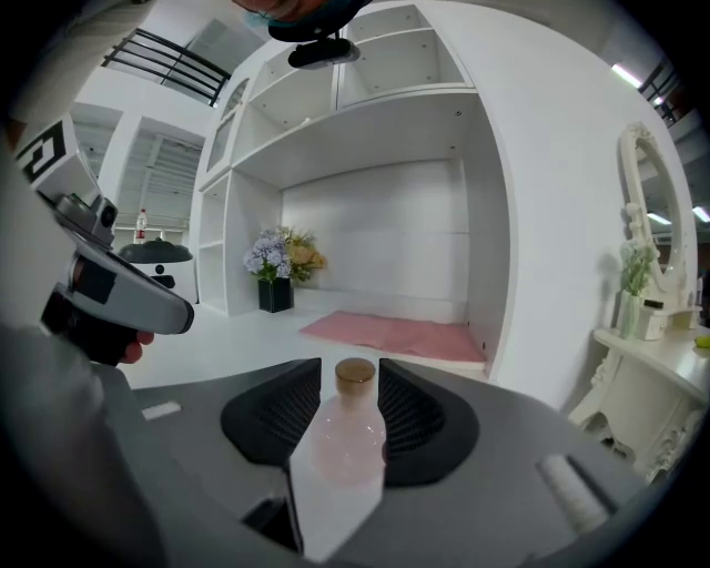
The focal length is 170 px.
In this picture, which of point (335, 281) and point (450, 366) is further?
point (335, 281)

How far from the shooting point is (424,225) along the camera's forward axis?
46.2cm

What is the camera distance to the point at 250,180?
21.81 inches

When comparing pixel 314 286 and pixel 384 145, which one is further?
pixel 314 286

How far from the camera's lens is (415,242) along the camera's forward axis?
1.568 ft

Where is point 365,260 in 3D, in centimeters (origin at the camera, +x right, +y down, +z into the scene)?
(4.1, -6.6, 54.9)

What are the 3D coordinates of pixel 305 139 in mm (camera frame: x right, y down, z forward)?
(-137, -407, 390)

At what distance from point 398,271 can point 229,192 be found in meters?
0.67

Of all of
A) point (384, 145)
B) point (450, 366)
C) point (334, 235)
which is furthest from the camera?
point (334, 235)

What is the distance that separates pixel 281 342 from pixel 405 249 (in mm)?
435

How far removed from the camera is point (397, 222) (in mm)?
495

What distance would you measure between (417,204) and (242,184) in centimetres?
64.7

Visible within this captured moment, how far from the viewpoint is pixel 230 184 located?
0.49 meters

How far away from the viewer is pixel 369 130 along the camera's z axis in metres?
0.36

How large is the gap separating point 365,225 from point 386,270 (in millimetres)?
164

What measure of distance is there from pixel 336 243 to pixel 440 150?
0.46 meters

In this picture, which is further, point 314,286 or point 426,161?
point 314,286

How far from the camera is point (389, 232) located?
0.51 m

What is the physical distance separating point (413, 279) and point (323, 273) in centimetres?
32.3

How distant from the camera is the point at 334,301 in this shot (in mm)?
600

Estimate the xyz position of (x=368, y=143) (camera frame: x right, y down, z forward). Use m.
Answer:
(0.046, -0.401, 0.412)

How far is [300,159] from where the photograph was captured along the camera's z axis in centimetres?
48.4

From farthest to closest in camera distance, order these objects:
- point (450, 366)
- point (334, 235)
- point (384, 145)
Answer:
point (334, 235) → point (384, 145) → point (450, 366)
